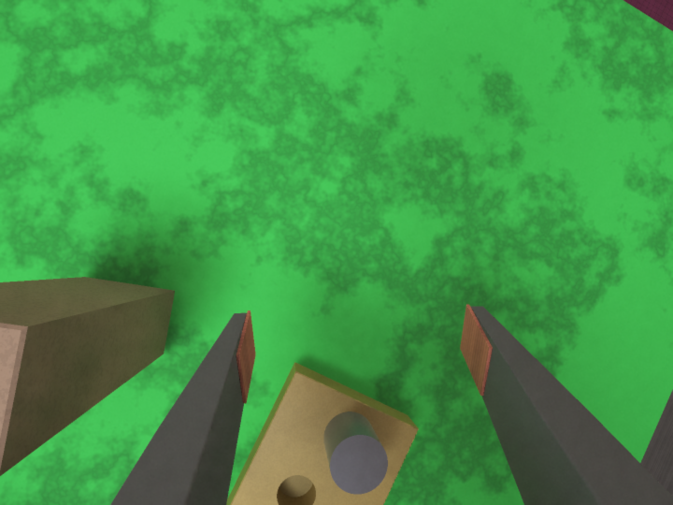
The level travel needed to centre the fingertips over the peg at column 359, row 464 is 6.2 centimeters.
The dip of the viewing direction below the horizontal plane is 83°.
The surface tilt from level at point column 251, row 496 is 0°.
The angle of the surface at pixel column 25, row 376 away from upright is 0°.
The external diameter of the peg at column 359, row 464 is 2.4 centimeters.
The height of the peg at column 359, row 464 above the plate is 2.9 centimeters.
